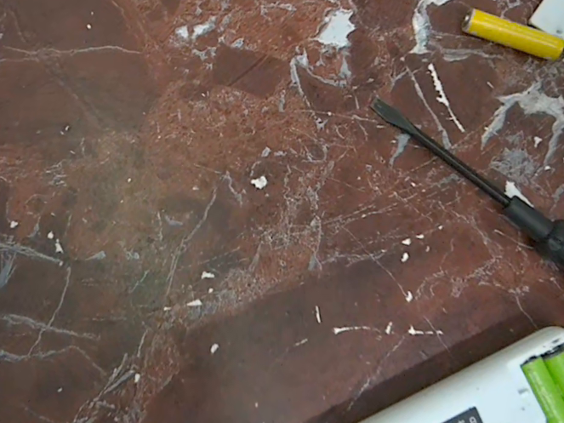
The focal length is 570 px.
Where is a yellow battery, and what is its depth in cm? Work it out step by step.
Location: (487, 26)
Edge pixels: (466, 19), (563, 52)
Span in the image = √((563 - 466)² + (52 - 19)²) = 102 px
Actual span ≈ 4.5 cm
Distance = focal length · actual span / span in the image = 570 · 4.5 / 102 = 25.1 cm
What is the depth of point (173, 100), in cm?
25.2
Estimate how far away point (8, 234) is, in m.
0.23
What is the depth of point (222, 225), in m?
0.24
